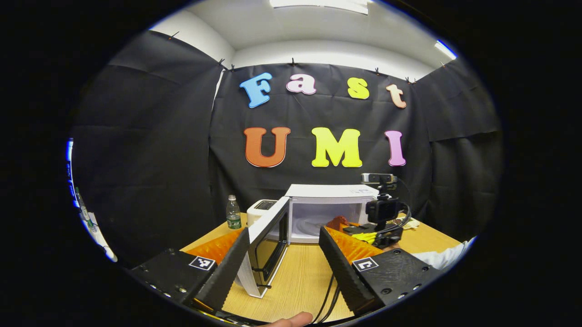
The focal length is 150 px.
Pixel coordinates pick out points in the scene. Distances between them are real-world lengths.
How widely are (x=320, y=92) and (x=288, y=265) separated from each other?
43.99 inches

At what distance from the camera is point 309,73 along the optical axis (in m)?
0.919

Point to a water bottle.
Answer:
[233, 213]

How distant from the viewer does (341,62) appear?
903 mm

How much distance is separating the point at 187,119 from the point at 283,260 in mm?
959

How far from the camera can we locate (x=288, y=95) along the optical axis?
0.921m

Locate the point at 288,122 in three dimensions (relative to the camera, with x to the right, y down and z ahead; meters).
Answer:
(-0.005, -0.319, 0.913)

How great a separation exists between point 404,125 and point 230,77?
142.8 cm

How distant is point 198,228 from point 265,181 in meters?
0.592

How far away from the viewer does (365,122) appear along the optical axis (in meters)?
0.847

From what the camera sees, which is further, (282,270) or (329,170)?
(329,170)

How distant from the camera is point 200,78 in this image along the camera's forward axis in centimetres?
70.5

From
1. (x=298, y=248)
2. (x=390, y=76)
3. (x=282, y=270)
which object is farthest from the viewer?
(x=390, y=76)

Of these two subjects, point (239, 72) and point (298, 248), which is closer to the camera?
point (298, 248)

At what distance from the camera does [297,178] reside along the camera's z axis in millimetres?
882

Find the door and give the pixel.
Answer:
(268, 240)

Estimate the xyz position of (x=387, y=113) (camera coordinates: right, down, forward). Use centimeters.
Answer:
(71.7, -43.2, 82.0)

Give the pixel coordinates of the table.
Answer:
(300, 277)

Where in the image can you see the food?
[338,223]

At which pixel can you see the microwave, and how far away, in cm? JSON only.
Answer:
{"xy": [332, 195], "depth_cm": 46.3}

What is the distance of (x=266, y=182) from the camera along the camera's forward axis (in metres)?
0.885

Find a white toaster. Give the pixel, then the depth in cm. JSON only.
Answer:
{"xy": [261, 208], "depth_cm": 55.1}

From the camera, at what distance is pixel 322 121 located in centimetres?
89.9
